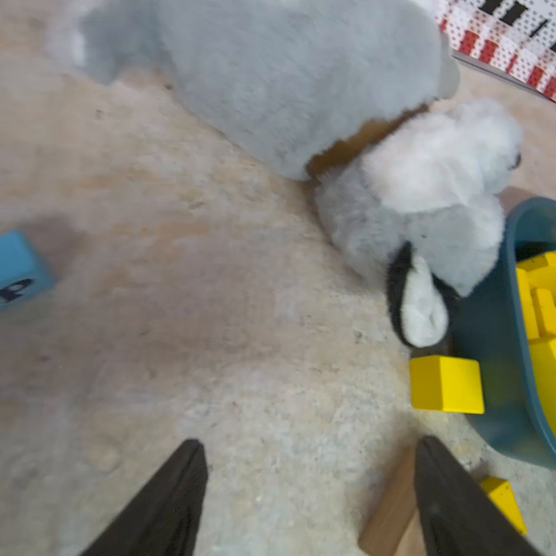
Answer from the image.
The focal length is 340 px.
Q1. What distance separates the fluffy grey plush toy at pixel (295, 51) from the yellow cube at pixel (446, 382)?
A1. 184 mm

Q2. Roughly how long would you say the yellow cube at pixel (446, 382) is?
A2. 41 mm

